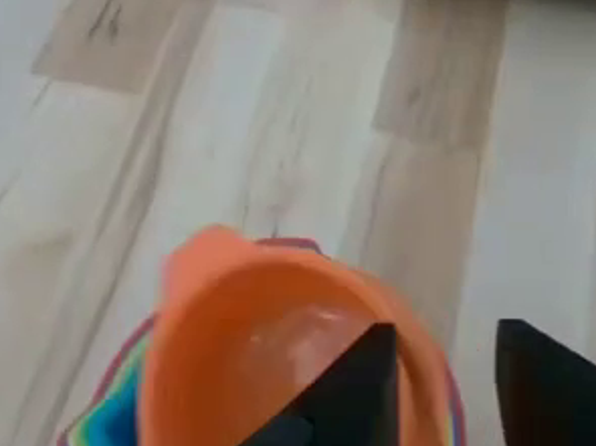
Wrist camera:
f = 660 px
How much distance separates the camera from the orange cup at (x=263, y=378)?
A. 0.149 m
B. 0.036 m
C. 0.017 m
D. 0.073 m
A
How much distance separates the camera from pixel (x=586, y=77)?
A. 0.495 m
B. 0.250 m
B
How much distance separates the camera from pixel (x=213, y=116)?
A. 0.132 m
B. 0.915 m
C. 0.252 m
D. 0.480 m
C
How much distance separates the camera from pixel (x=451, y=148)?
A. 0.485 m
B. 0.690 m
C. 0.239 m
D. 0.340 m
C
